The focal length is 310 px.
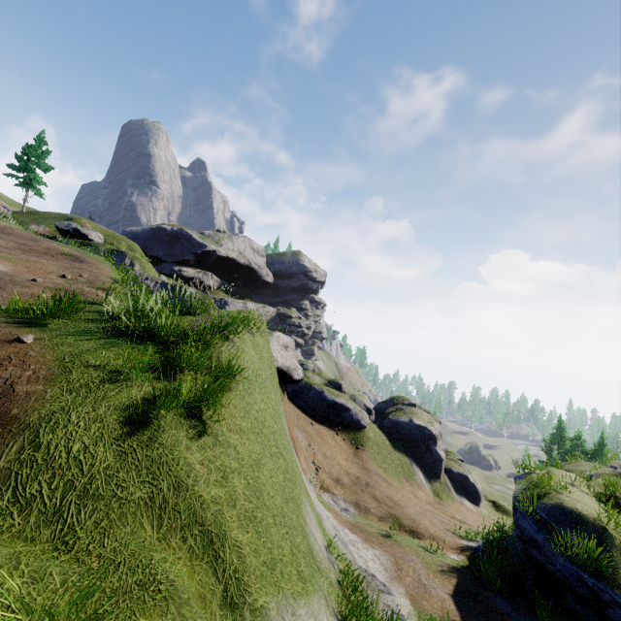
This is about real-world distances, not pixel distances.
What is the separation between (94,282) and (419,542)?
54.5 feet

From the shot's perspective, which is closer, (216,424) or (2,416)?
(2,416)

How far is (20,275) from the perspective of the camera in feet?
32.0

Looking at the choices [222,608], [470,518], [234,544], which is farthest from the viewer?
[470,518]

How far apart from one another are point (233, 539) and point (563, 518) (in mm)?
9681

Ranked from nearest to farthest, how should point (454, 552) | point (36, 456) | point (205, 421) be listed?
point (36, 456) → point (205, 421) → point (454, 552)

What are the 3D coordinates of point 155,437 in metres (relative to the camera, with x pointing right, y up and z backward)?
(-2.27, -1.86, -4.55)

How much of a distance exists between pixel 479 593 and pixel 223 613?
929 cm

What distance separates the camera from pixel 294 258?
72562 mm

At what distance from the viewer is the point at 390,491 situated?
18.0 m

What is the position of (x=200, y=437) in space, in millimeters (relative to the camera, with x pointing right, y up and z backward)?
(-1815, -2087, -5117)

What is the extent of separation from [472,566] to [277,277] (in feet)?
208

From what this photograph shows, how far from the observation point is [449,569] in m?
10.2

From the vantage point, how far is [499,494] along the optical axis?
221ft

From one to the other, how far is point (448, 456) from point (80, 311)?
30960 mm

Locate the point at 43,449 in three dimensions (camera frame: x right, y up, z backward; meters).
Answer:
(-3.10, -1.62, -3.60)

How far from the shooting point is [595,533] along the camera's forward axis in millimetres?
8312

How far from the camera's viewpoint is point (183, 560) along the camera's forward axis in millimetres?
3945

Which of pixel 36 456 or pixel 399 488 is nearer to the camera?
pixel 36 456

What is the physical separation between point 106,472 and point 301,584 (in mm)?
4070

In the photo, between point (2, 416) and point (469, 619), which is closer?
point (2, 416)

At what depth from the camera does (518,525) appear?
30.3 ft

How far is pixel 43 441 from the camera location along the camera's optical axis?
3.65m
